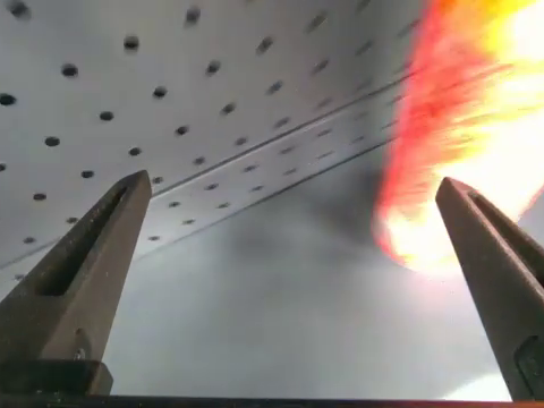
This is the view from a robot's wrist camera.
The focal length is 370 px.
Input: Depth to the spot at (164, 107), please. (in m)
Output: Roughly 0.156 m.
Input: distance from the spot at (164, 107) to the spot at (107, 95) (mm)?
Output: Around 24 mm, point to point.
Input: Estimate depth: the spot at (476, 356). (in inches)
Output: It's about 7.5 in away.
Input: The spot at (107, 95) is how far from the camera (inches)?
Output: Maybe 5.5 in.
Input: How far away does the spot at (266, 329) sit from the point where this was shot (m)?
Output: Looks like 0.209 m.
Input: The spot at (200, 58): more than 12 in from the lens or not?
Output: No
